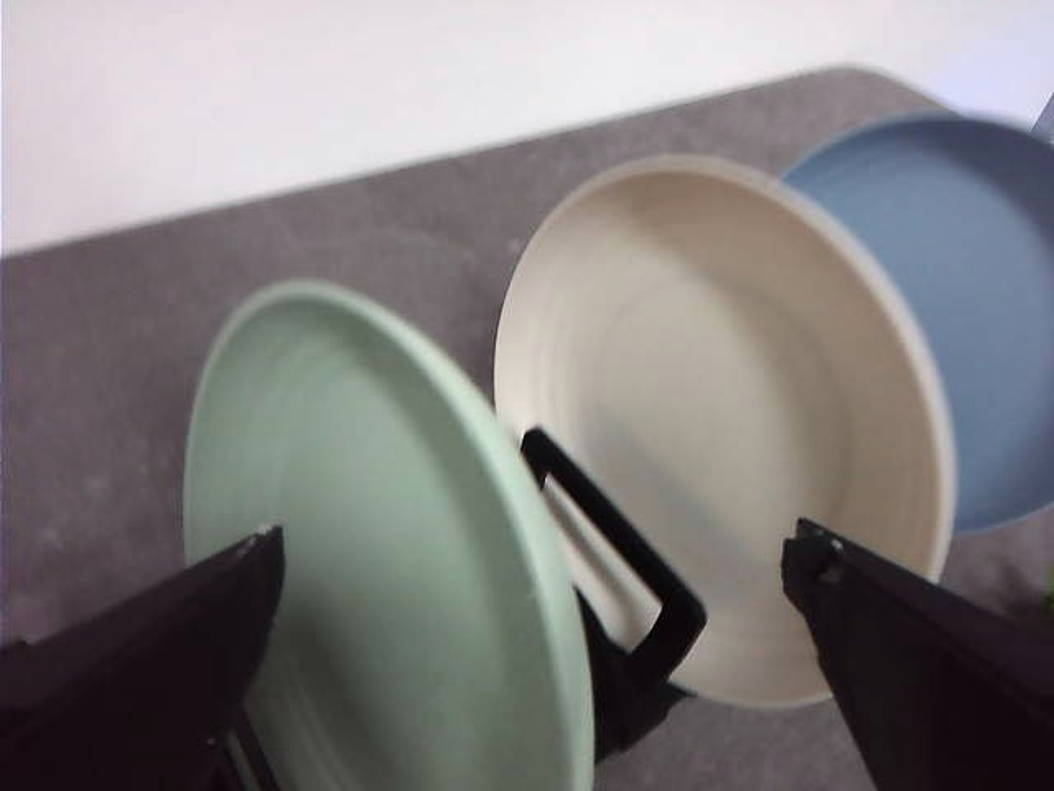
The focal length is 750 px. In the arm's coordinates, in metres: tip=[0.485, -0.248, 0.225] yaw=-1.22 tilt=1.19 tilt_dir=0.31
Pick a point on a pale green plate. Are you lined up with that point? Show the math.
Pale green plate: at (425, 666)
Going straight down, the gripper lands at: (510, 737)
Gap right in the image ≈ -0.024 m
Gap up in the image ≈ 0.028 m
Image right, in the arm's axes = (cos(yaw), sin(yaw)) = (cos(-1.22), sin(-1.22)) = (0.344, -0.939)
Image up, in the arm's axes = (-sin(yaw), cos(yaw)) = (0.939, 0.344)
Move = gap right × image right + gap up × image up = -0.024 × (0.344, -0.939) + 0.028 × (0.939, 0.344) = (0.018, 0.032) m
Target = tip + move = (0.485, -0.248) + (0.018, 0.032) = (0.503, -0.216) m
Distance to move = √(0.018² + 0.032²) = 0.037 m
Lined up (within 0.02 m)? 0.037 ≥ 0.02, so no
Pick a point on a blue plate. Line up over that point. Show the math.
Blue plate: at (946, 196)
Going straight down, the gripper lands at: (510, 737)
Gap right in the image ≈ 0.203 m
Gap up in the image ≈ 0.252 m
Image right, in the arm's axes = (cos(yaw), sin(yaw)) = (cos(-1.22), sin(-1.22)) = (0.344, -0.939)
Image up, in the arm's axes = (-sin(yaw), cos(yaw)) = (0.939, 0.344)
Move = gap right × image right + gap up × image up = 0.203 × (0.344, -0.939) + 0.252 × (0.939, 0.344) = (0.306, -0.104) m
Target = tip + move = (0.485, -0.248) + (0.306, -0.104) = (0.791, -0.352) m
Distance to move = √(0.306² + (-0.104)²) = 0.323 m
Lined up before moving (within 0.02 m)? 0.323 ≥ 0.02, so no
